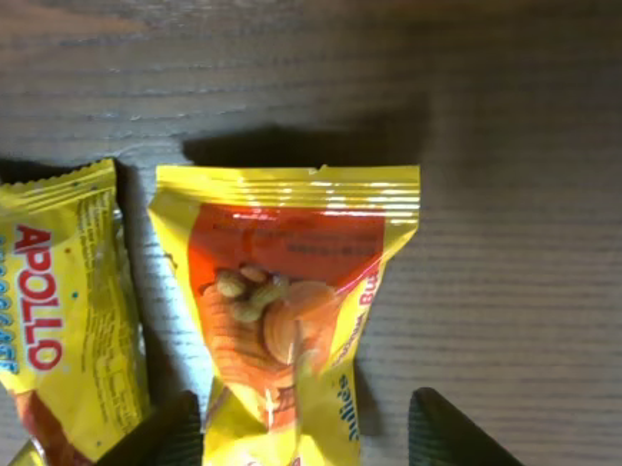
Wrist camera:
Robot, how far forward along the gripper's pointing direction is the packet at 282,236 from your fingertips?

2.9 centimetres.

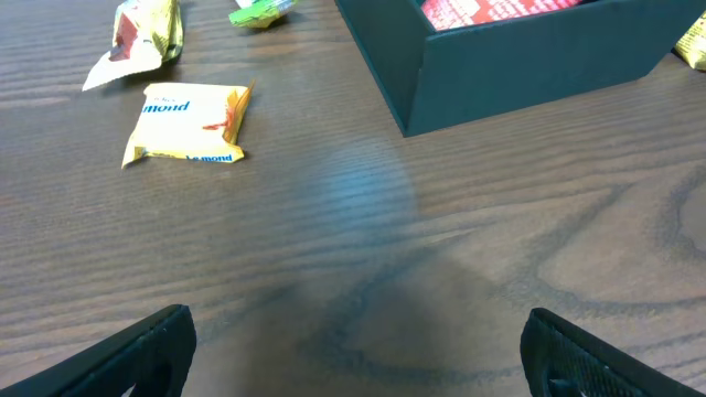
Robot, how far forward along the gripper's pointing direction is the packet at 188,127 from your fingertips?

14.1 centimetres.

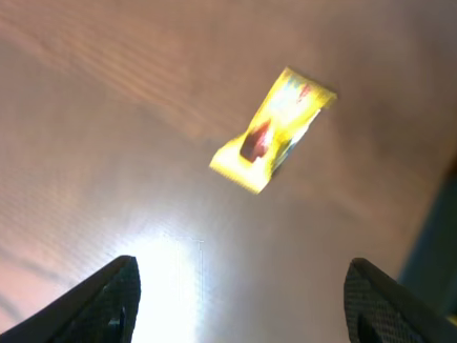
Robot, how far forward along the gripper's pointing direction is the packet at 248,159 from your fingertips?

20.4 centimetres.

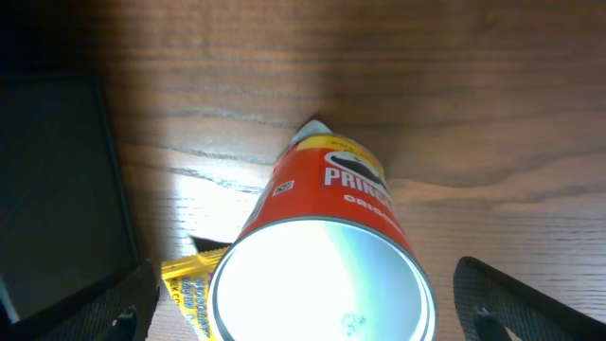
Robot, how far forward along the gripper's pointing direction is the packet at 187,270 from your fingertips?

7.8 centimetres.

